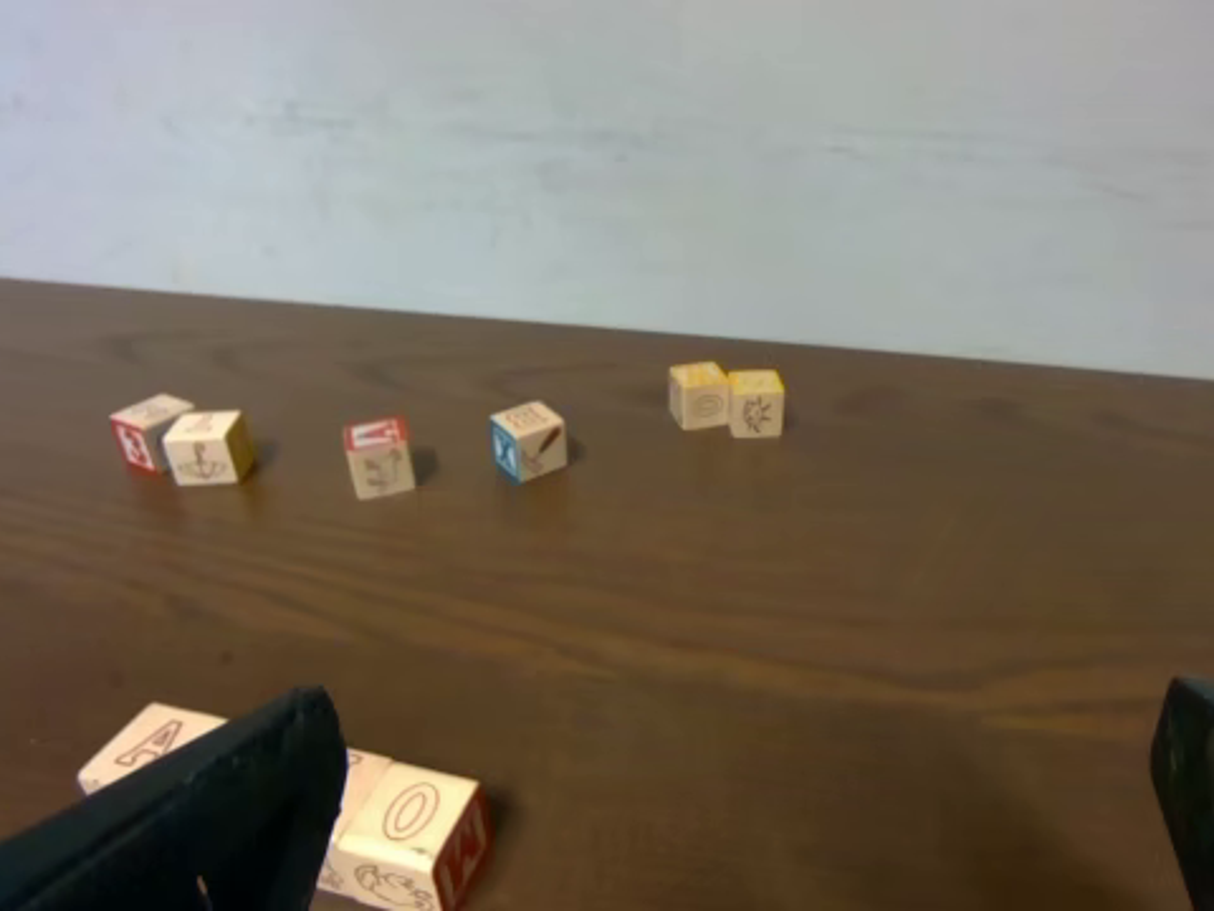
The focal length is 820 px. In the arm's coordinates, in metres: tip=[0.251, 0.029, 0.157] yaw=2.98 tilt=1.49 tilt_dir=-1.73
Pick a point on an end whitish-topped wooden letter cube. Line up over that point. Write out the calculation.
End whitish-topped wooden letter cube: at (208, 444)
Spot straight below the gripper: below the picture
Gap right in the picture ≈ -0.271 m
Gap up in the picture ≈ 0.298 m
Picture right, in the arm's axes = (cos(yaw), sin(yaw)) = (cos(2.98), sin(2.98)) = (-0.987, 0.161)
Picture up, in the arm's axes = (-sin(yaw), cos(yaw)) = (-0.161, -0.987)
Move = gap right × picture right + gap up × picture up = -0.271 × (-0.987, 0.161) + 0.298 × (-0.161, -0.987) = (0.219, -0.338) m
Goal = tip + move = (0.251, 0.029) + (0.219, -0.338) = (0.470, -0.309) m
Length of the move = √(0.219² + (-0.338)²) = 0.403 m
Already lined up (within 0.02 m)? 0.403 ≥ 0.02, so no
